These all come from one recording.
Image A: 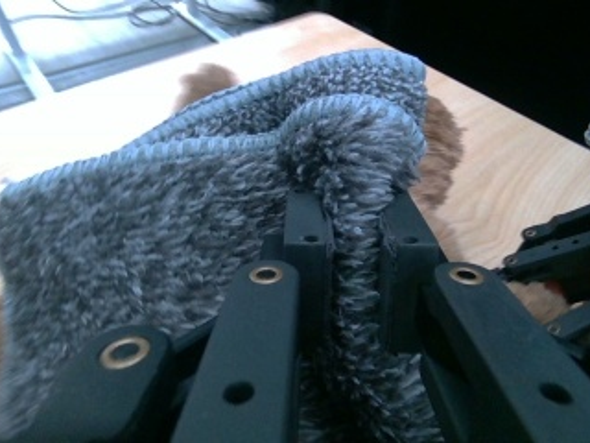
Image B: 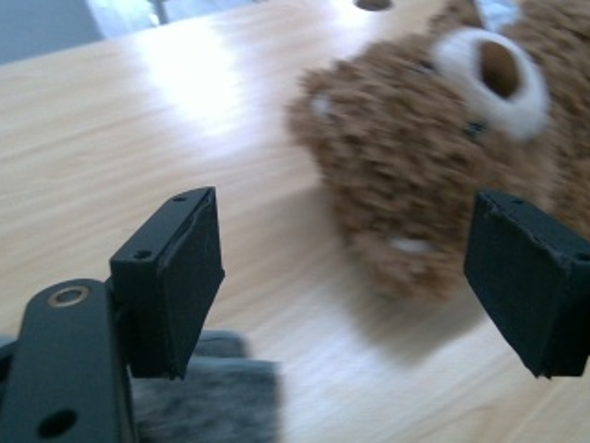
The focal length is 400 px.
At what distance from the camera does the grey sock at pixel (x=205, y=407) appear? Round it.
18 centimetres
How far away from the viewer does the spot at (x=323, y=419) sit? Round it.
19 centimetres
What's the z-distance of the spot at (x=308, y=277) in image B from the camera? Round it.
24 centimetres
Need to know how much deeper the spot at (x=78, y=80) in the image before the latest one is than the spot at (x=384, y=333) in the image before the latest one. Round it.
146 centimetres
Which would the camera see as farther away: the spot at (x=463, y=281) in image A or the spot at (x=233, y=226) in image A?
the spot at (x=233, y=226) in image A
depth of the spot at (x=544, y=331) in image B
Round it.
7 centimetres
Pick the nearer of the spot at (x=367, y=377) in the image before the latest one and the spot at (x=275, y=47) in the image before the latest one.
the spot at (x=367, y=377) in the image before the latest one
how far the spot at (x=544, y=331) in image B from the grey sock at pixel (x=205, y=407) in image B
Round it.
15 centimetres
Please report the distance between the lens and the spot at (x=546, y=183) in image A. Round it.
36 centimetres
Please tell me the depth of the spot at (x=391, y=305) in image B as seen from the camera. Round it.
23 centimetres
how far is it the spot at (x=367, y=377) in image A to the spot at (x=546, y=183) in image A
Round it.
36 centimetres
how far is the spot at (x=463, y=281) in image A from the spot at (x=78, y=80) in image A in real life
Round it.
178 centimetres
